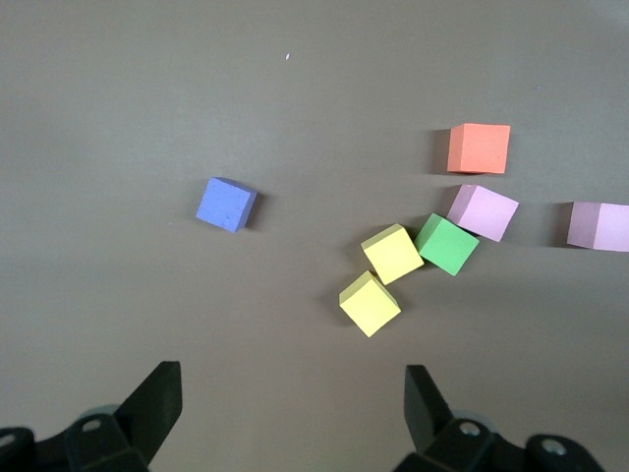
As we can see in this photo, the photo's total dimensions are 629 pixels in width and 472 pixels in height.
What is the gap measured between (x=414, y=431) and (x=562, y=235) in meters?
0.558

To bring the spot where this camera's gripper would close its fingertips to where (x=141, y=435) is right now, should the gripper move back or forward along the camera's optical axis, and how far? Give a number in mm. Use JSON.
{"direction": "back", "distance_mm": 45}

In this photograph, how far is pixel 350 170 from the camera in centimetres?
57.2

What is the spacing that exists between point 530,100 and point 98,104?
0.639 metres

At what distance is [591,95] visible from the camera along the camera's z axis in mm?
540

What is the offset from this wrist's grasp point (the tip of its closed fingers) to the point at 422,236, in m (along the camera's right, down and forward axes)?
(0.163, -0.068, 0.392)

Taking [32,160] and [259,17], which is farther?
[32,160]

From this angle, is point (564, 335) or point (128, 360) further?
point (128, 360)

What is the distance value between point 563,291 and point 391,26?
0.474m

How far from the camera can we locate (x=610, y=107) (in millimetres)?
542

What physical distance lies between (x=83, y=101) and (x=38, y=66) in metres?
0.081

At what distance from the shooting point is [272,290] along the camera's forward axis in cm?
60.4

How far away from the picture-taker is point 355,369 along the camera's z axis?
61.7 cm

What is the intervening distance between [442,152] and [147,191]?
45.2 cm

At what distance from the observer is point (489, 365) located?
0.605 meters

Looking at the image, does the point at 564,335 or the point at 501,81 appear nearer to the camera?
the point at 501,81

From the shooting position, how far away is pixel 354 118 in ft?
1.837

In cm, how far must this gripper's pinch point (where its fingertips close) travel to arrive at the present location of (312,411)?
51.7

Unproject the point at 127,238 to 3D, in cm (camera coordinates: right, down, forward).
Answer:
(-30.2, -0.3, 60.1)

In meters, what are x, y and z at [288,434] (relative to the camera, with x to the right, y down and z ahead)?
(-0.049, 0.327, 0.639)

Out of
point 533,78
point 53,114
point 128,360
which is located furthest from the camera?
point 128,360

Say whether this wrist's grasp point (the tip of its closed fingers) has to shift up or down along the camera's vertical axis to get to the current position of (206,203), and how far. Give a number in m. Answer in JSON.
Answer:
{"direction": "up", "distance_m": 0.114}

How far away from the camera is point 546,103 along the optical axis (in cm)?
54.5

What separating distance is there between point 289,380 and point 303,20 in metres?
0.552

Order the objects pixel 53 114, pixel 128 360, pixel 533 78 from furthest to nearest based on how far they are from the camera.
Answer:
pixel 128 360 → pixel 53 114 → pixel 533 78

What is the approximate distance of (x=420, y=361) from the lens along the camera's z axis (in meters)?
0.610

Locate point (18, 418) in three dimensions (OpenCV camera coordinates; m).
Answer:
(-0.520, 0.309, 0.657)
